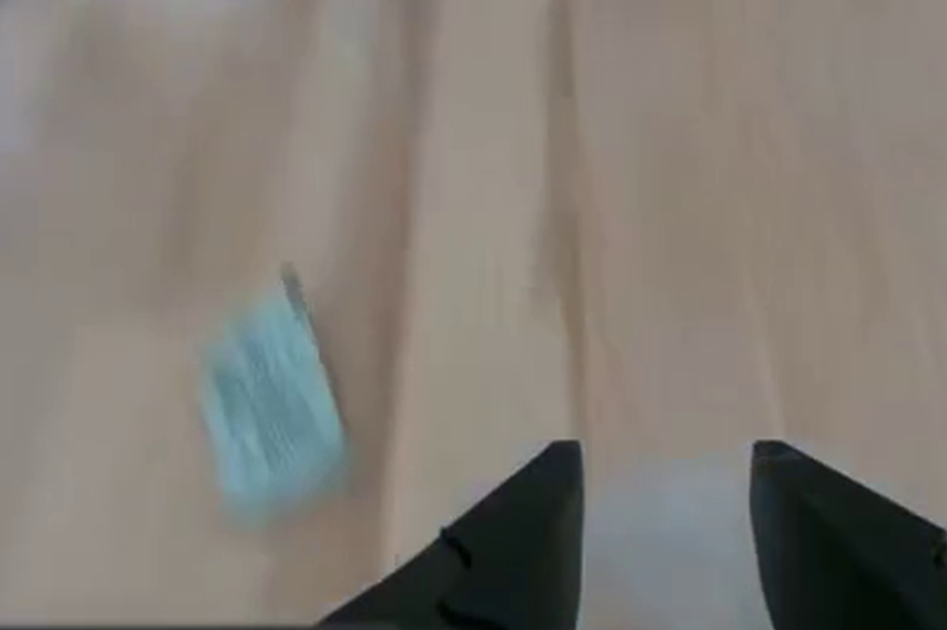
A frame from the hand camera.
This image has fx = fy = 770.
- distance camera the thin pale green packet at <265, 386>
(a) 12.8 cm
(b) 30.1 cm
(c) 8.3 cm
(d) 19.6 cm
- d
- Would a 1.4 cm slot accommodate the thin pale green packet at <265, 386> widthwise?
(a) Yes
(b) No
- b
